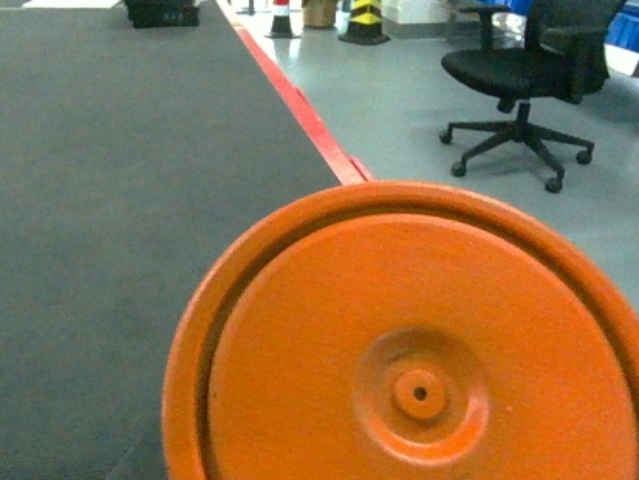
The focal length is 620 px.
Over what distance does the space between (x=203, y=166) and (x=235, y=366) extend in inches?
25.97

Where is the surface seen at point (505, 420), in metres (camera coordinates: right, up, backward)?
(0.020, -0.019, -0.067)

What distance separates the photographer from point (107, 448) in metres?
0.365

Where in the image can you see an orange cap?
(423,397)

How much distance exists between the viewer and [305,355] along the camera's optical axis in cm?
6.7

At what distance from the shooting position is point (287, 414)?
66 millimetres

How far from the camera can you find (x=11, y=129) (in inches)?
30.65

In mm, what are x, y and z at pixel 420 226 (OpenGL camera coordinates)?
(10, 1, -66)

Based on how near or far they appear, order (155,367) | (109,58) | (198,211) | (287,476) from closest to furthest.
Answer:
(287,476) → (155,367) → (198,211) → (109,58)

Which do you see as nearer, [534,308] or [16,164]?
[534,308]

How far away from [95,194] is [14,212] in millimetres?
81

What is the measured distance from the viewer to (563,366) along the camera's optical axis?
2.63 inches

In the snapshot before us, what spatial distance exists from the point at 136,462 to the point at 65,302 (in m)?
0.440

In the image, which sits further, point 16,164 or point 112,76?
point 112,76

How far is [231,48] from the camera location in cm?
114.3

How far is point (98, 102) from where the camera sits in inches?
34.37

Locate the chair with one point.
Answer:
[539, 25]

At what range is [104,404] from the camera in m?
0.388

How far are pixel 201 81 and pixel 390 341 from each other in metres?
0.964
